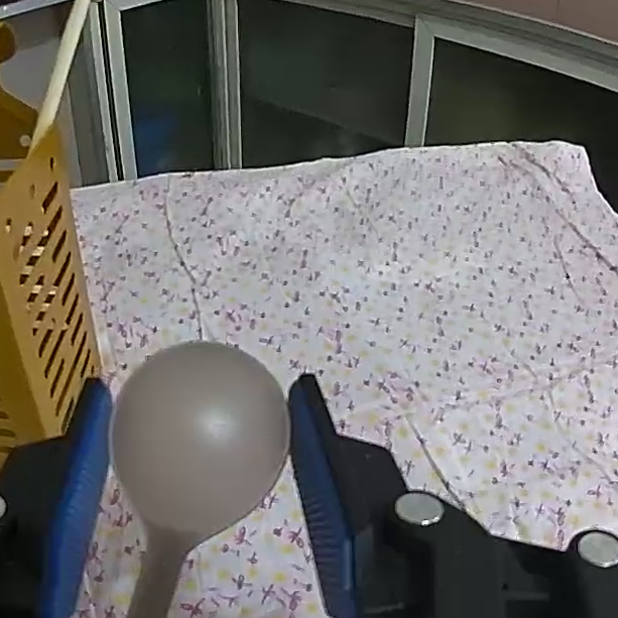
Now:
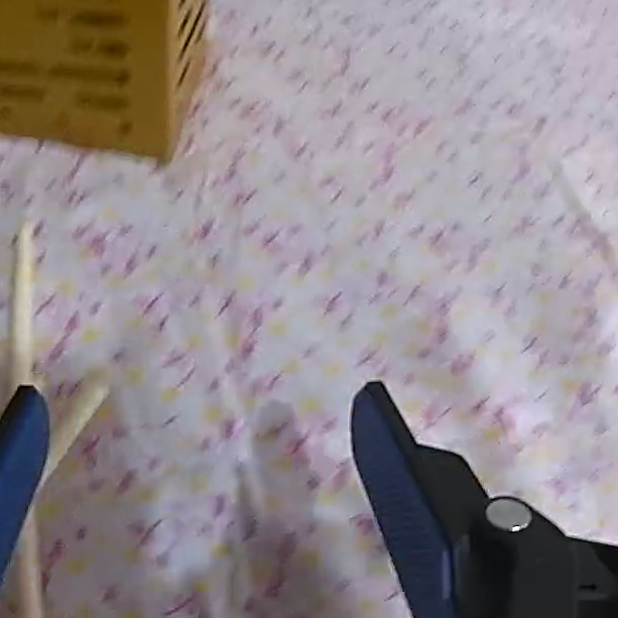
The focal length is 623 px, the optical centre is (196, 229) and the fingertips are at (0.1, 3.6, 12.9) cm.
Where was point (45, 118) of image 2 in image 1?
out of view
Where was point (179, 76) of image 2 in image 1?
[60, 422]
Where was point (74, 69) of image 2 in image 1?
out of view
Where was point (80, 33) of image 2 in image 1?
out of view
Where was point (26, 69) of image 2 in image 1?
out of view
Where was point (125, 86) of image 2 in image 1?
[14, 438]
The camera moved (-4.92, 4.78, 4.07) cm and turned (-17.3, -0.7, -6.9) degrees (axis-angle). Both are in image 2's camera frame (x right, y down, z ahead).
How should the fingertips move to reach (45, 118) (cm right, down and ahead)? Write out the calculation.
Same point in image 1: out of view, so can't triangulate
Depth ~ 21.1 cm
Right of the camera ~ -5.3 cm
Down from the camera ~ -3.9 cm
Offset = (right, down, depth) - fingertips = (-5.3, -3.9, 21.1) - (0.1, 3.6, 12.9) = (-5.4, -7.5, 8.2) cm
Between the fingers? no
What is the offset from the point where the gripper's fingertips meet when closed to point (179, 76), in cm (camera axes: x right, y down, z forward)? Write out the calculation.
Same point in image 1: (60, 422)
Lens distortion: too large to triangulate
Depth ~ 20.4 cm
Right of the camera = (x - centre x) * depth / focal length = (179 - 196) * 20.4 / 623 = -0.6 cm
Down from the camera = (y - centre y) * depth / focal length = (76 - 229) * 20.4 / 623 = -5.0 cm
Offset = (right, down, depth) - fingertips = (-0.6, -5.0, 20.4) - (0.1, 3.6, 12.9) = (-0.7, -8.6, 7.5) cm
Between the fingers? no
